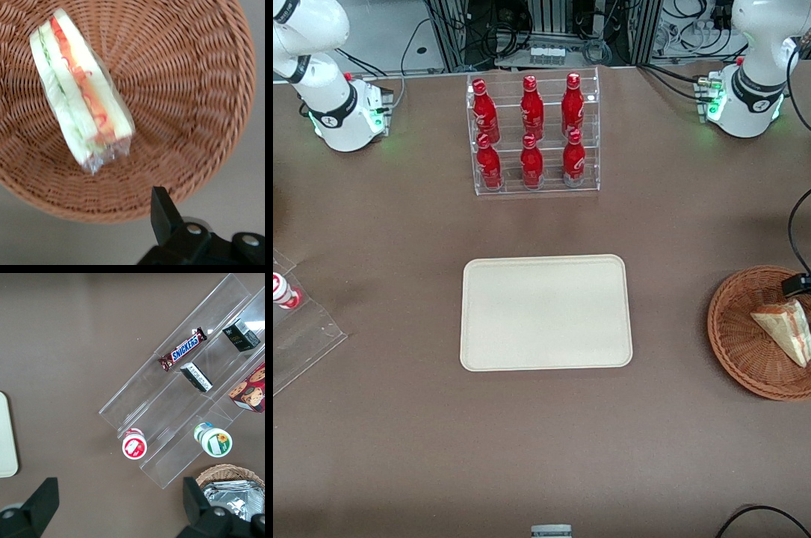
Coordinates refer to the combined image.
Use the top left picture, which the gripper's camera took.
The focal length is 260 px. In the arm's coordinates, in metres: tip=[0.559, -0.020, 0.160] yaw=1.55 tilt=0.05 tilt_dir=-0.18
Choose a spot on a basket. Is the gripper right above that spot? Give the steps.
Basket: at (182, 75)
Going straight down, the gripper lands at: (79, 169)
Gap right in the image ≈ 0.109 m
Gap up in the image ≈ 0.055 m
Image right, in the arm's axes = (cos(yaw), sin(yaw)) = (cos(1.55), sin(1.55)) = (0.021, 1.000)
Image up, in the arm's axes = (-sin(yaw), cos(yaw)) = (-1.000, 0.021)
Move = gap right · image right + gap up · image up = 0.109 · (0.021, 1.000) + 0.055 · (-1.000, 0.021) = (-0.053, 0.110) m
New position = tip + move = (0.559, -0.020) + (-0.053, 0.110) = (0.506, 0.090) m
Length of the move = √((-0.053)² + 0.110²) = 0.122 m
Lined up (within 0.02 m)? 0.122 ≥ 0.02, so no
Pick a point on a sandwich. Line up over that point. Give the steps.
Sandwich: at (80, 100)
Going straight down, the gripper lands at: (79, 169)
Gap right in the image ≈ 0.001 m
Gap up in the image ≈ 0.047 m
Image right, in the arm's axes = (cos(yaw), sin(yaw)) = (cos(1.55), sin(1.55)) = (0.021, 1.000)
Image up, in the arm's axes = (-sin(yaw), cos(yaw)) = (-1.000, 0.021)
Move = gap right · image right + gap up · image up = 0.001 · (0.021, 1.000) + 0.047 · (-1.000, 0.021) = (-0.047, 0.002) m
New position = tip + move = (0.559, -0.020) + (-0.047, 0.002) = (0.512, -0.018) m
Length of the move = √((-0.047)² + 0.002²) = 0.047 m
Lined up before moving (within 0.02 m)? 0.047 ≥ 0.02, so no
